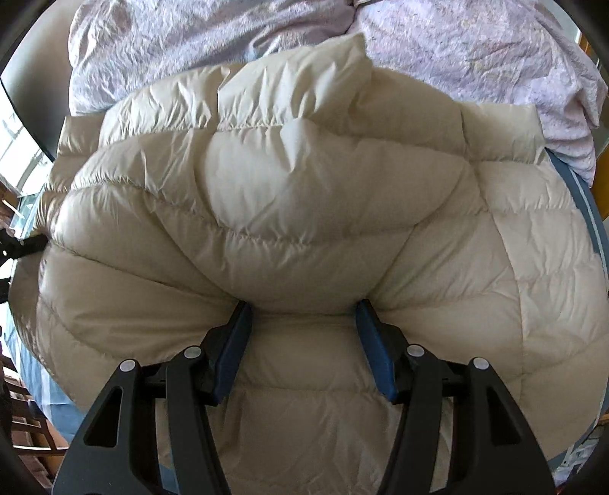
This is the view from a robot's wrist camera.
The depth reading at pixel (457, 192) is ten centimetres.
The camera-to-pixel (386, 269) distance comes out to ten centimetres.
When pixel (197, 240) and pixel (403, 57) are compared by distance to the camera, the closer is pixel (197, 240).
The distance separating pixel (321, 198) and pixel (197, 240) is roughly six centimetres.
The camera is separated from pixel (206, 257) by ten centimetres.
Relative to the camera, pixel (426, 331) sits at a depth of ten centimetres.
